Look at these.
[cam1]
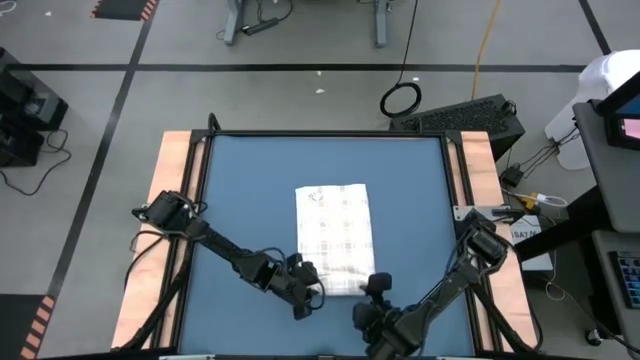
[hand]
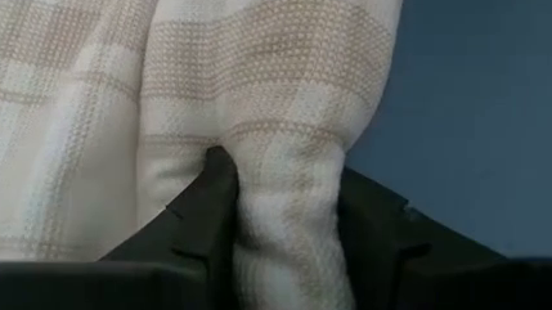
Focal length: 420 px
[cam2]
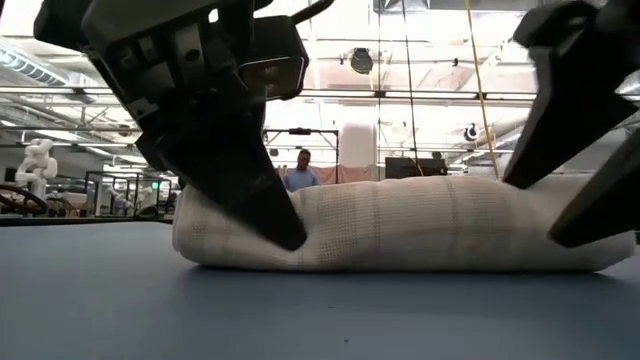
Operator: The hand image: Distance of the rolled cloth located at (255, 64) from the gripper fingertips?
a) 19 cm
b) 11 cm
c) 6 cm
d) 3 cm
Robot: d) 3 cm
